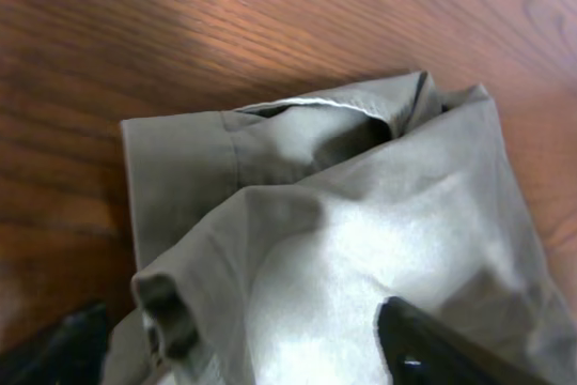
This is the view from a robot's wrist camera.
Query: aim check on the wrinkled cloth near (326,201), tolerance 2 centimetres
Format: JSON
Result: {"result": false}
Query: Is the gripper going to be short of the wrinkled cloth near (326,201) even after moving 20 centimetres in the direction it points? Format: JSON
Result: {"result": false}
